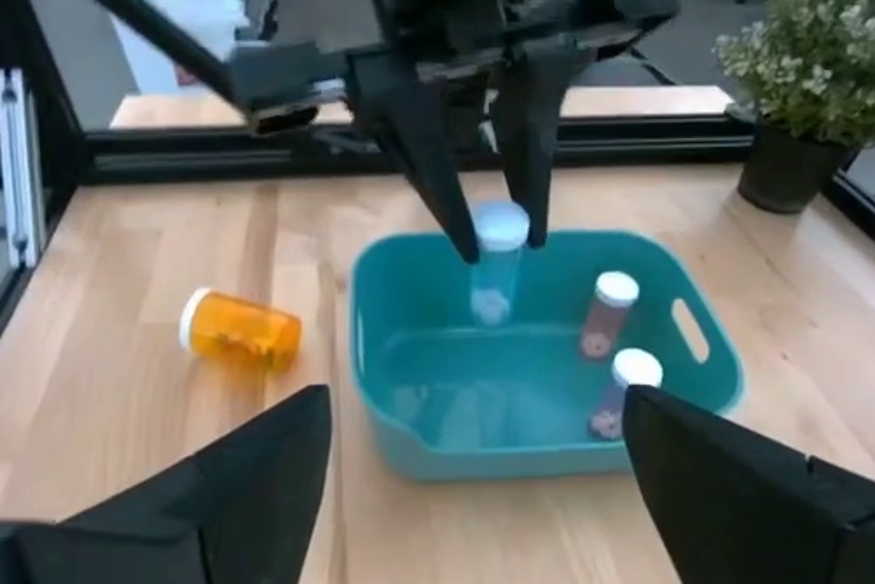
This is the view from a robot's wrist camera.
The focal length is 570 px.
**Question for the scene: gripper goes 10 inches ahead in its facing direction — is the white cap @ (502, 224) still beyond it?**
No

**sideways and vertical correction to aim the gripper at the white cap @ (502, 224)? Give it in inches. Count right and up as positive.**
(0.9, 0.2)

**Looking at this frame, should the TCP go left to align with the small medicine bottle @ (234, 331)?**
Yes

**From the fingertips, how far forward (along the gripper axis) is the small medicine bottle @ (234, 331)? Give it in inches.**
9.2

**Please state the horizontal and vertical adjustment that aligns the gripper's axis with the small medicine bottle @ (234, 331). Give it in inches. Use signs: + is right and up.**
(-5.1, -3.3)

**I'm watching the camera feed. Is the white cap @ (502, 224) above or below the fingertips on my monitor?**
Above

